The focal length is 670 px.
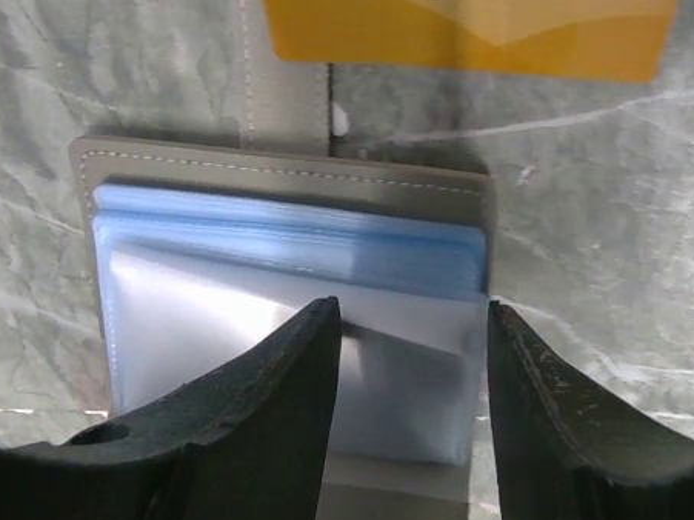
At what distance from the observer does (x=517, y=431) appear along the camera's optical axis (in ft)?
0.28

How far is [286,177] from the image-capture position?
163mm

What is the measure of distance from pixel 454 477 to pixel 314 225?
76 mm

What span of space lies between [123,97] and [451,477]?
4.96 inches

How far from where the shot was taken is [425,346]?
0.530 ft

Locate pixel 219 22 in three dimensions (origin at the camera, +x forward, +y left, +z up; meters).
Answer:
(0.155, 0.029, 0.055)

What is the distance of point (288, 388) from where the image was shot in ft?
0.32

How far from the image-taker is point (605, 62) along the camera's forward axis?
0.445 ft

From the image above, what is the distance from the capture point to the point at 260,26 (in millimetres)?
154

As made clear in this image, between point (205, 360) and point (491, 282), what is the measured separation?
7.5cm

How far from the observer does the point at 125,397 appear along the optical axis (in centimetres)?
18.8

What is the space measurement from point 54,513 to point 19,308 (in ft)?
0.55

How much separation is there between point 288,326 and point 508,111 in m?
0.07

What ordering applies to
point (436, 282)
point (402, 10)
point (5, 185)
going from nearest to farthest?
point (402, 10) → point (436, 282) → point (5, 185)

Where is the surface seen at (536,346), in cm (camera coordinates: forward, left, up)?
(10.8, -3.2, -1.5)

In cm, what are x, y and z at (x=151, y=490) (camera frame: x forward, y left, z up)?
(5.4, 1.5, -1.8)

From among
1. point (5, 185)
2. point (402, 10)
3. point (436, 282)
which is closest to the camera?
point (402, 10)

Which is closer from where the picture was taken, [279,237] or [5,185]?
[279,237]

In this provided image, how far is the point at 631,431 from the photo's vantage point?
74 mm

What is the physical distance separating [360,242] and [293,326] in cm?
3.9

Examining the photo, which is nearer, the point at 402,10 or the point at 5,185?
the point at 402,10

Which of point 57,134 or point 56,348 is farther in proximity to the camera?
point 56,348

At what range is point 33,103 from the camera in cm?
17.4
